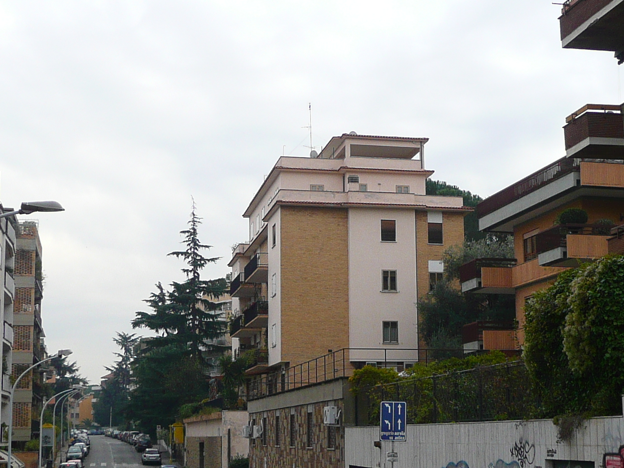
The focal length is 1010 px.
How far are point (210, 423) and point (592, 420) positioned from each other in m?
58.9

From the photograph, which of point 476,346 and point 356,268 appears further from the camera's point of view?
point 356,268

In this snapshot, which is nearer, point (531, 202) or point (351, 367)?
point (531, 202)

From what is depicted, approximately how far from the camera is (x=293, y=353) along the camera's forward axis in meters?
57.5

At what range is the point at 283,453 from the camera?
1841 inches

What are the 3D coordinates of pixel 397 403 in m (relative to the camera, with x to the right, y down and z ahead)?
(2.05, 4.07, 23.96)

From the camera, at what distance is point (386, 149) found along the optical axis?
63.9 meters

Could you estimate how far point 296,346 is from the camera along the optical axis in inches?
2264

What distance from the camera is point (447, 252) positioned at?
56.8 m

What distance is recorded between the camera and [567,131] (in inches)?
1108

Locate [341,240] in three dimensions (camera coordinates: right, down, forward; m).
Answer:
(1.74, 0.39, 58.98)

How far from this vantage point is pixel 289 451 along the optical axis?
45479mm

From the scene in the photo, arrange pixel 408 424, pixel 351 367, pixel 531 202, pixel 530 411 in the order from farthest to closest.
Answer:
1. pixel 351 367
2. pixel 531 202
3. pixel 408 424
4. pixel 530 411

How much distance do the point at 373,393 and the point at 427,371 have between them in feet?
14.5

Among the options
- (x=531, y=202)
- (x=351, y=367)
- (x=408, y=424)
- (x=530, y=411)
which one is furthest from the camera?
(x=351, y=367)

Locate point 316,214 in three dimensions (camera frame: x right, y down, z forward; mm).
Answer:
(302, -1092, 59000)

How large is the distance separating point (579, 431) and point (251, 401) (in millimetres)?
40359

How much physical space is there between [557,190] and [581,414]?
18750 mm

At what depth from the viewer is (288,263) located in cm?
5820

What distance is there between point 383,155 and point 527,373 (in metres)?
45.5

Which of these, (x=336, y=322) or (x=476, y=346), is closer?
(x=476, y=346)

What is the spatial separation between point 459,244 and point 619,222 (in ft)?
76.8

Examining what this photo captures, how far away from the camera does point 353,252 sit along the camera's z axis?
193 ft
